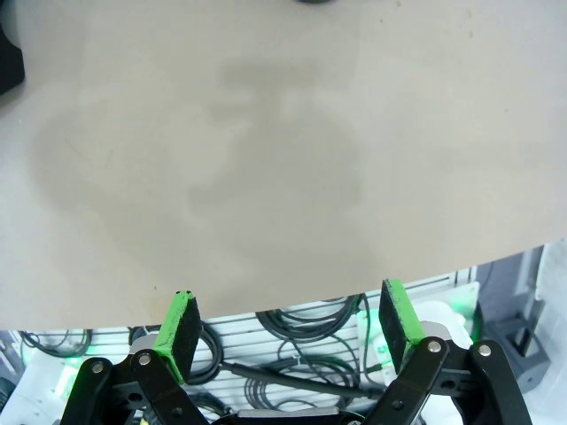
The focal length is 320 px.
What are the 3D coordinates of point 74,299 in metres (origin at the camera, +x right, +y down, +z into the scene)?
(-0.265, 0.101, 0.339)

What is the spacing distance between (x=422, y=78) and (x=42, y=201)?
414 millimetres

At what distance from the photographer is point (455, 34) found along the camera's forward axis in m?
0.241

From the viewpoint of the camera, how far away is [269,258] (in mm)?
322

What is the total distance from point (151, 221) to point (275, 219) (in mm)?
124

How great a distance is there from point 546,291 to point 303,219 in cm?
178.2

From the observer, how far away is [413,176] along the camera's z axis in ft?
0.966

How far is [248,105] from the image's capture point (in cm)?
26.6

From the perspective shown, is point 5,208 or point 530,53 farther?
point 5,208

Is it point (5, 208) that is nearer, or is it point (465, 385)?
point (465, 385)

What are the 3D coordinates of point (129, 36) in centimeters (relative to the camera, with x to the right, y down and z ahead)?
(-14.0, -16.7, 23.5)

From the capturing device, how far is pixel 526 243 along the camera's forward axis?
0.331m

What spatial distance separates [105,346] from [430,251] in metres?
0.614

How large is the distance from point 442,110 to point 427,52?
5.7cm

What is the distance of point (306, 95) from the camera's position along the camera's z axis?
0.866ft

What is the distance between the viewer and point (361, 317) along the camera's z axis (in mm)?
530

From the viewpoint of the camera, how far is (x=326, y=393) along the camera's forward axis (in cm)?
57.1

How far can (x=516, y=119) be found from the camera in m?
0.272

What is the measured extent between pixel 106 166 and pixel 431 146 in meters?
0.317

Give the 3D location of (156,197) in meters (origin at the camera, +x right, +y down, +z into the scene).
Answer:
(-0.123, -0.022, 0.294)

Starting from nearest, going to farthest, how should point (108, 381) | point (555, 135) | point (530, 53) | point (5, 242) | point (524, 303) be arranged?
point (108, 381) → point (530, 53) → point (555, 135) → point (5, 242) → point (524, 303)

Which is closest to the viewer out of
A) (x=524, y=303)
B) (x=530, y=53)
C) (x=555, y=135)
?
(x=530, y=53)
